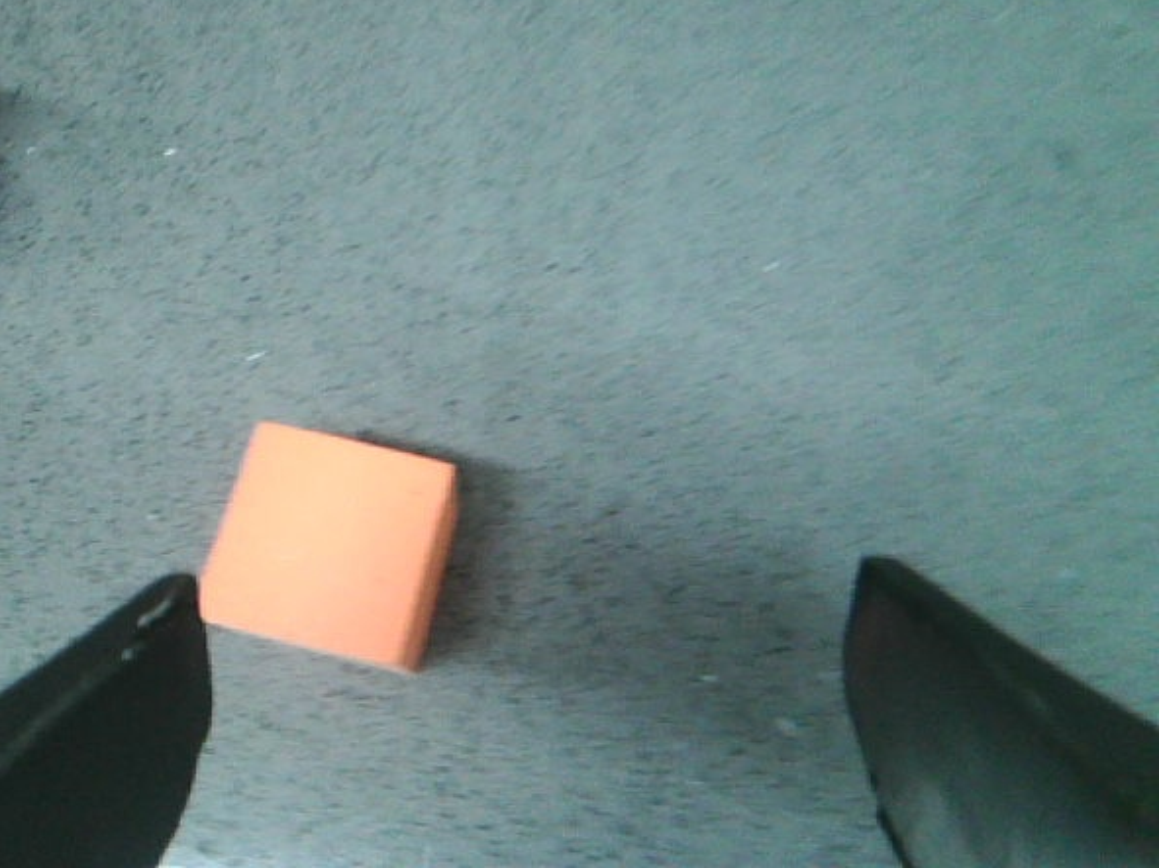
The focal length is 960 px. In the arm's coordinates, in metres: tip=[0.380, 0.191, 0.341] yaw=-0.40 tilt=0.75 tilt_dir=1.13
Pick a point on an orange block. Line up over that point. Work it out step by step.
Orange block: pixel (330, 545)
Where the gripper would land: (530, 727)
Error right in the image ≈ -0.058 m
Error up in the image ≈ 0.047 m
Image right, in the arm's axes = (cos(yaw), sin(yaw)) = (cos(-0.40), sin(-0.40)) = (0.921, -0.389)
Image up, in the arm's axes = (-sin(yaw), cos(yaw)) = (0.389, 0.921)
Move = error right × image right + error up × image up = -0.058 × (0.921, -0.389) + 0.047 × (0.389, 0.921) = (-0.035, 0.066) m
New position = tip + move = (0.380, 0.191) + (-0.035, 0.066) = (0.345, 0.257) m
Length of the move = √((-0.035)² + 0.066²) = 0.075 m
Lined up already (within 0.02 m)? 0.075 ≥ 0.02, so no
